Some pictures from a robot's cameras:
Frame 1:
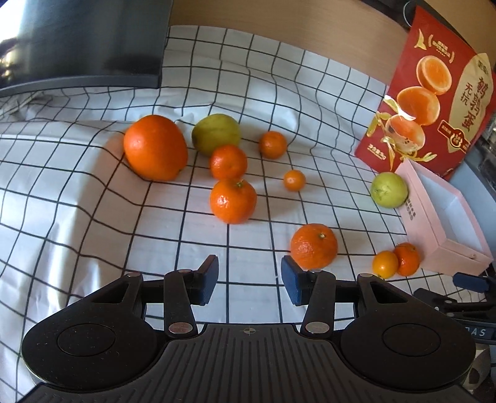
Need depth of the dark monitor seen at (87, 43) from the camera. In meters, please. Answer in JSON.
{"answer_m": 0.188}
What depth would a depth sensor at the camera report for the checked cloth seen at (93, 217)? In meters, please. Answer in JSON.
{"answer_m": 0.188}
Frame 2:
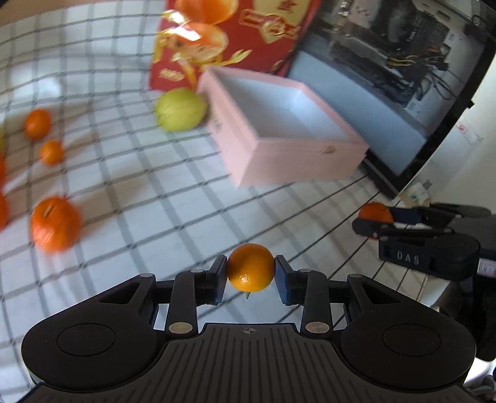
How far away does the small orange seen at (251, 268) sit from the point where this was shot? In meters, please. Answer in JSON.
{"answer_m": 0.129}
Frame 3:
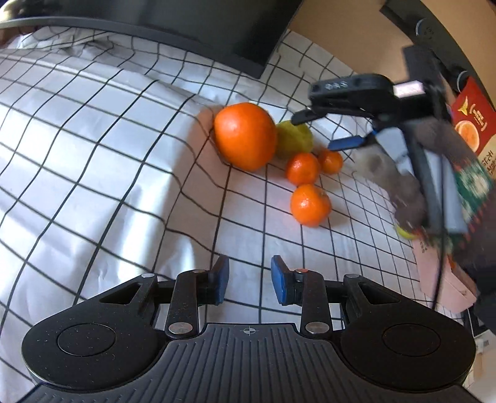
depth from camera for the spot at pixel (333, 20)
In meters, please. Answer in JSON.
{"answer_m": 0.290}
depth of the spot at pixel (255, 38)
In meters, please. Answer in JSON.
{"answer_m": 0.223}
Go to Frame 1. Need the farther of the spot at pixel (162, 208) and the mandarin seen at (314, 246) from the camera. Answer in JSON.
{"answer": "spot at pixel (162, 208)"}
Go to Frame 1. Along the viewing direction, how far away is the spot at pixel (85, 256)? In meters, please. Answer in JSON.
{"answer_m": 0.165}
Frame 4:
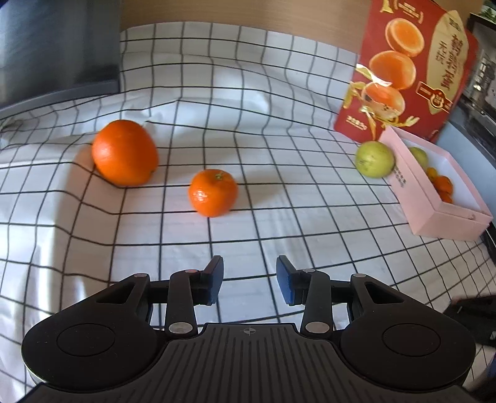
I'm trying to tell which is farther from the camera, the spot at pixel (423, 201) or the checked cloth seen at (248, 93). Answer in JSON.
{"answer": "checked cloth seen at (248, 93)"}
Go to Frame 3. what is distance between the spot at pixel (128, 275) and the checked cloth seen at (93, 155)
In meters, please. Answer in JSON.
{"answer_m": 0.105}
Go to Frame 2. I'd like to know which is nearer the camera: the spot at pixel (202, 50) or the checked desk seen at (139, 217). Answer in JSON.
{"answer": "checked desk seen at (139, 217)"}
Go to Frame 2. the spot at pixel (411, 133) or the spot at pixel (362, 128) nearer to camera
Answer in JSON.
{"answer": "spot at pixel (411, 133)"}
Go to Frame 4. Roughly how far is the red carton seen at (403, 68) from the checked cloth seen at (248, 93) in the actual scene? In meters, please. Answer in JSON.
{"answer_m": 0.280}
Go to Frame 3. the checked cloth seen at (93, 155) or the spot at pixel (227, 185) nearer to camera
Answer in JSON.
{"answer": "checked cloth seen at (93, 155)"}
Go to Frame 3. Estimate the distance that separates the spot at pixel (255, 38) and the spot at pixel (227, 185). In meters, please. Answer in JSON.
{"answer_m": 0.181}
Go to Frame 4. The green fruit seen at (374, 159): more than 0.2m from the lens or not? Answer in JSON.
{"answer": true}
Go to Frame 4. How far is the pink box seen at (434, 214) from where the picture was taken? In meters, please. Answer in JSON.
{"answer_m": 0.228}
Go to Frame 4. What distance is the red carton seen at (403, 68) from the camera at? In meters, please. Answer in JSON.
{"answer_m": 0.283}
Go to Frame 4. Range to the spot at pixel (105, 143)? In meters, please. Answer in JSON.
{"answer_m": 0.197}
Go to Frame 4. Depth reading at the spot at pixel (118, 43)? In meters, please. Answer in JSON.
{"answer_m": 0.182}
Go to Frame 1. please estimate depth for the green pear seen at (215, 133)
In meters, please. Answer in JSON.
{"answer_m": 0.274}
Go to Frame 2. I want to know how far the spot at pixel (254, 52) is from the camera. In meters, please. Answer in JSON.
{"answer_m": 0.324}
